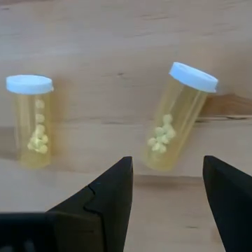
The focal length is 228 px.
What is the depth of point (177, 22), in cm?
13.2
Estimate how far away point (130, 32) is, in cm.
13.8
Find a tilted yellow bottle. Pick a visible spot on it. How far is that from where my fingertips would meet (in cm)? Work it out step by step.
Where the fingertips would meet: at (172, 165), depth ≈ 10.9 cm
Tilted yellow bottle: at (175, 119), depth ≈ 15.0 cm
Ahead = object depth − fingertip depth = 15.0 − 10.9 = 4.1 cm
Right of the fingertips ≈ 0.6 cm
Down from the fingertips ≈ -2.3 cm
Distance = √(ahead² + right² + down²) = √(4.1² + 0.6² + (-2.3)²) = 4.7 cm
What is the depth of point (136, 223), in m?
0.18
